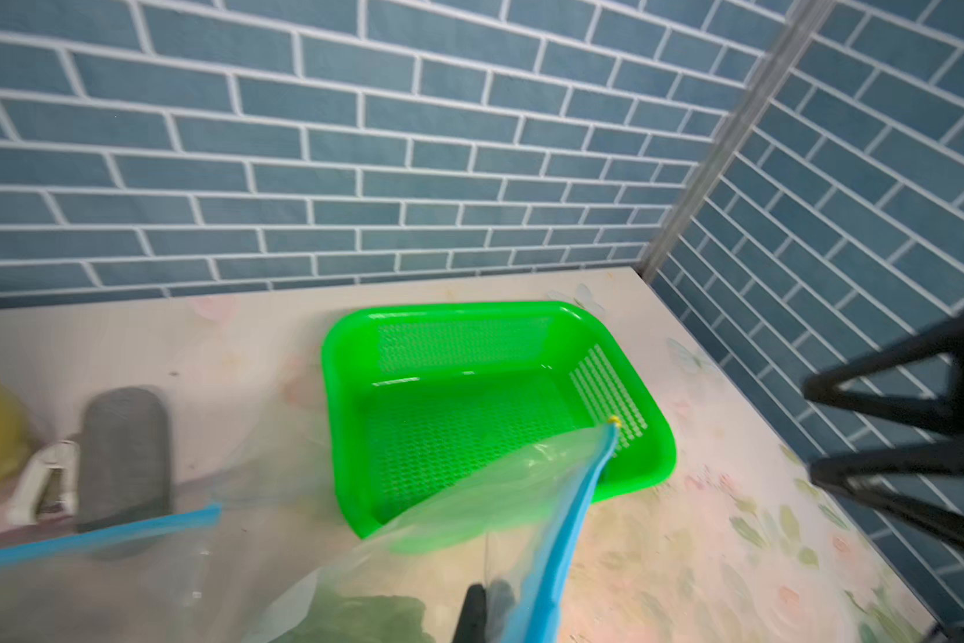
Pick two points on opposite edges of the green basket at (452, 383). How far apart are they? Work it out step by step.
True size ~ 35.8 cm
Edges: (331, 428), (640, 380)
Size in the image = sqrt((640 - 331)**2 + (428 - 380)**2) = 313 px
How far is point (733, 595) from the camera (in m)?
0.47
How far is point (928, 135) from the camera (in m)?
0.51
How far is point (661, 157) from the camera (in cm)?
68.1
